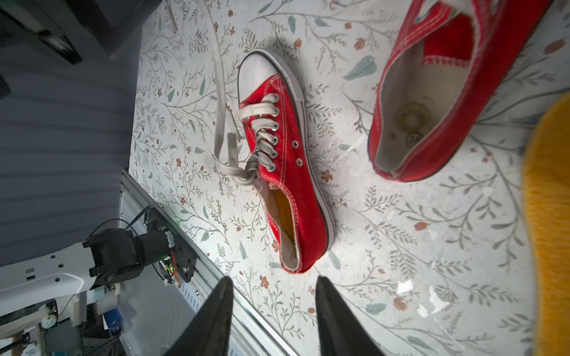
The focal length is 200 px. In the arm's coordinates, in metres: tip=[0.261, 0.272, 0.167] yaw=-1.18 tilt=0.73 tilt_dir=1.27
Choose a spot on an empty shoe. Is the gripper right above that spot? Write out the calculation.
Empty shoe: at (431, 93)
Where the gripper would land: (357, 220)
Gap right in the image ≈ 0.064 m
Gap up in the image ≈ 0.115 m
Image right, in the arm's axes = (cos(yaw), sin(yaw)) = (cos(-1.18), sin(-1.18)) = (0.381, -0.925)
Image up, in the arm's axes = (-sin(yaw), cos(yaw)) = (0.925, 0.381)
Move = gap right × image right + gap up × image up = 0.064 × (0.381, -0.925) + 0.115 × (0.925, 0.381) = (0.131, -0.015) m
New position = tip + move = (0.261, 0.272) + (0.131, -0.015) = (0.392, 0.257) m
Length of the move = √(0.131² + (-0.015)²) = 0.132 m
Lined up (within 0.02 m)? 0.132 ≥ 0.02, so no
